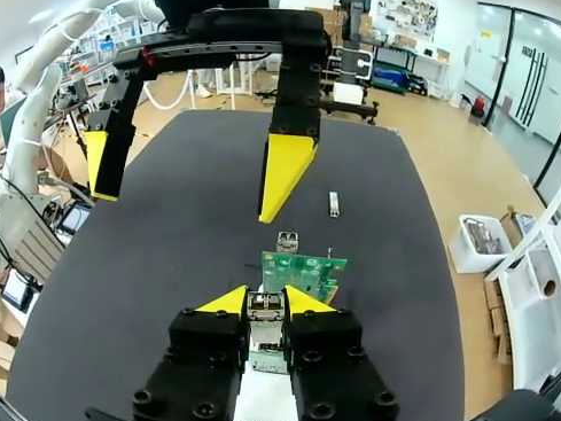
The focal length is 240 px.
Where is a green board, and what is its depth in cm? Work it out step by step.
Position in the image: (283, 269)
Edge pixels: (263, 273), (336, 281)
Apparent size = sqrt((336 - 263)^2 + (281 - 273)^2) = 73 px
Real size: about 6.4 cm
Distance = focal length * real size / apparent size = 240 * 6.4 / 73 = 21.0 cm
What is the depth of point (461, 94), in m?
3.203
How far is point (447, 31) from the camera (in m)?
2.623
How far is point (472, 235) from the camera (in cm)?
103.2
